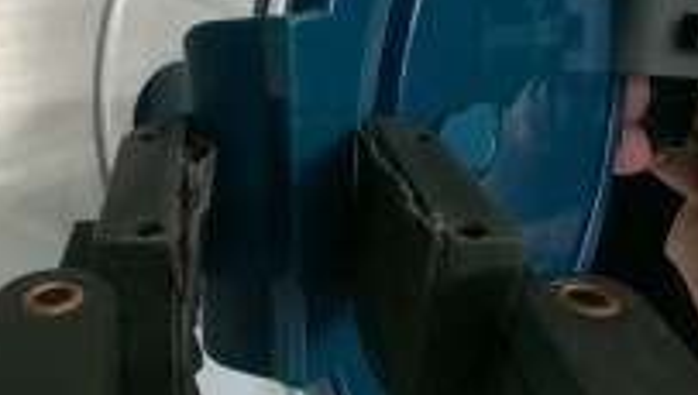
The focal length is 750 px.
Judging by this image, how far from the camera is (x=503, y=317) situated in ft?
0.258

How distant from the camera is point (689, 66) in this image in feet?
0.708

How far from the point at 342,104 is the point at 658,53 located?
0.136 meters

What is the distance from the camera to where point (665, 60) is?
0.701 ft

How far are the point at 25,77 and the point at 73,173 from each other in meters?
0.058

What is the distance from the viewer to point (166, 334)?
0.246 feet

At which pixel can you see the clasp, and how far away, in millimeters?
(287,262), 101 millimeters

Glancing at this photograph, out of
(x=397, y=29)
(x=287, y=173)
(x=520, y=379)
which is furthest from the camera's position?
(x=397, y=29)

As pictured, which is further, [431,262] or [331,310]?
[331,310]

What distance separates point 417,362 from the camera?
0.270 feet

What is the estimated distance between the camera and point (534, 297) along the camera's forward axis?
0.074 meters

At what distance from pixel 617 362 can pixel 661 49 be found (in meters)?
0.165

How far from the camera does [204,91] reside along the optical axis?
100 millimetres

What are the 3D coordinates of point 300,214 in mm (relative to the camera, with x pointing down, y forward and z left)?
(2, 100, 7)

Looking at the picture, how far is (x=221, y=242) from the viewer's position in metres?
0.105

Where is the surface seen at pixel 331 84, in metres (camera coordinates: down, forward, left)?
(-0.015, 0.102, 0.003)

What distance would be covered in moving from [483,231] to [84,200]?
345mm

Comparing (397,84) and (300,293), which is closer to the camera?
(300,293)
